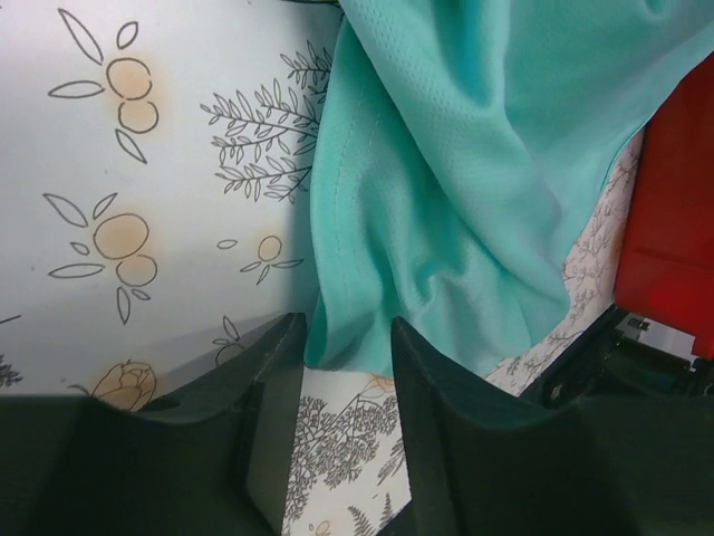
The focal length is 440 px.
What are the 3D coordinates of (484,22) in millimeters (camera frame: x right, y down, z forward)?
(35, -64, 111)

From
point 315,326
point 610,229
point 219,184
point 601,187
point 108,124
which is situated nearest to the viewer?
point 108,124

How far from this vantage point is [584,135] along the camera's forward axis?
0.209m

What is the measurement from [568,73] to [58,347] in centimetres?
17.2

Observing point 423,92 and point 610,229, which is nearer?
point 423,92

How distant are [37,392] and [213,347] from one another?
0.148ft

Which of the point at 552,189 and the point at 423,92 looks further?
the point at 552,189

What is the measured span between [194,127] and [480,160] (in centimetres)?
7.6

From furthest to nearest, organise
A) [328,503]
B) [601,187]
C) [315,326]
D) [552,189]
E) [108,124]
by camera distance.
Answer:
[601,187], [552,189], [328,503], [315,326], [108,124]

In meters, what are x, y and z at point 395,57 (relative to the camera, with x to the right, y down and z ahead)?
(0.012, -0.053, 0.107)

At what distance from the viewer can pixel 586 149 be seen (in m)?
0.225

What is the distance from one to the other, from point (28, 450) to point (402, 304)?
12.8 cm

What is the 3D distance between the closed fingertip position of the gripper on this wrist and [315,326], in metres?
0.011

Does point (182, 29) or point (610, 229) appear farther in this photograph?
point (610, 229)

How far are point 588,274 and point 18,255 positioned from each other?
345 mm

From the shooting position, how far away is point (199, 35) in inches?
4.15

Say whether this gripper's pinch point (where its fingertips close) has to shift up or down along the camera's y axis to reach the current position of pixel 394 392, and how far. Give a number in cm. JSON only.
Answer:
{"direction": "down", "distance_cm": 3.8}

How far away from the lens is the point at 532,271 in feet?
0.543

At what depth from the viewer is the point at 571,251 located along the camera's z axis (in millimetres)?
295

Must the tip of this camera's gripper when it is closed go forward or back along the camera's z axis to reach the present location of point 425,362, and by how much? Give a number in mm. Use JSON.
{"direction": "back", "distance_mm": 50}

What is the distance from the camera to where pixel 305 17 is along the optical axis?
4.79 inches

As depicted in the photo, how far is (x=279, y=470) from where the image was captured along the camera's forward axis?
0.106 meters

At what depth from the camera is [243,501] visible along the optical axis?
72 millimetres

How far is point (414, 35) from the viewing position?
0.107 metres

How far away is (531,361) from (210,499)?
28.6 centimetres

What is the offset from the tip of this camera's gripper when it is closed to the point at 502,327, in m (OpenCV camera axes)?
(0.065, 0.005, 0.029)

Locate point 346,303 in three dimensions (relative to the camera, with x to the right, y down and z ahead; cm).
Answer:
(-0.1, 1.0, 14.6)
